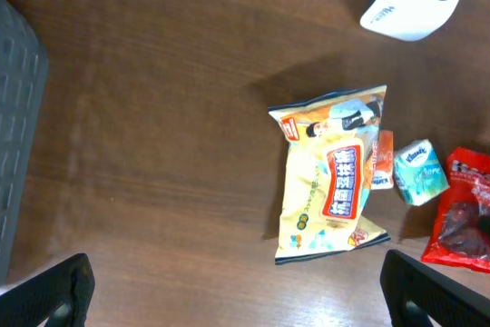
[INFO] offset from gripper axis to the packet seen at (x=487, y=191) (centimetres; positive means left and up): (-32.7, -12.9)
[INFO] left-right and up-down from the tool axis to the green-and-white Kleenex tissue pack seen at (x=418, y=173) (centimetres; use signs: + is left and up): (-23.2, -10.6)
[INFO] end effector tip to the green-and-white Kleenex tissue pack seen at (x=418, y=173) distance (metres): 0.368
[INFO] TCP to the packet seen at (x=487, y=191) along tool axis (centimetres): 26.0
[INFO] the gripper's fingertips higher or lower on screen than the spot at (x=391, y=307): higher
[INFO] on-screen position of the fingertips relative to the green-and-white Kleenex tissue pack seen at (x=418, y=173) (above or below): below
